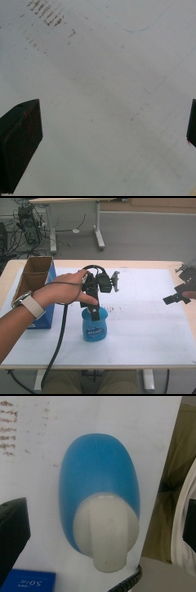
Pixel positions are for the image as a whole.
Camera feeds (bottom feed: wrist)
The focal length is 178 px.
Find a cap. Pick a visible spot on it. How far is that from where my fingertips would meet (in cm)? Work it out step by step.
Where the fingertips would meet: pixel (104, 504), depth ≈ 11.2 cm
Cap: pixel (107, 531), depth ≈ 8.0 cm
Forward = object depth - fingertip depth = 8.0 - 11.2 = -3.2 cm
Right of the fingertips ≈ -0.2 cm
Down from the fingertips ≈ 1.1 cm
Straight-line distance = √(forward² + right² + down²) = √((-3.2)² + (-0.2)² + 1.1²) = 3.4 cm
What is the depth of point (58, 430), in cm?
25.9
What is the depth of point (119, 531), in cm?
8.0
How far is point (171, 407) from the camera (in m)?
0.260
